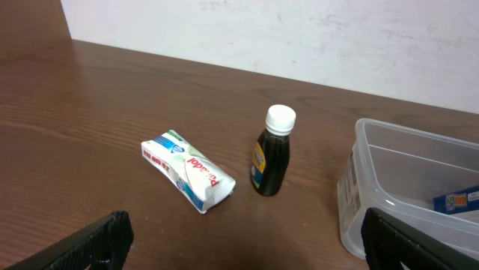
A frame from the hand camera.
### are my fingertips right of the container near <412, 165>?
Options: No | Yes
No

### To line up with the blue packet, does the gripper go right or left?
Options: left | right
right

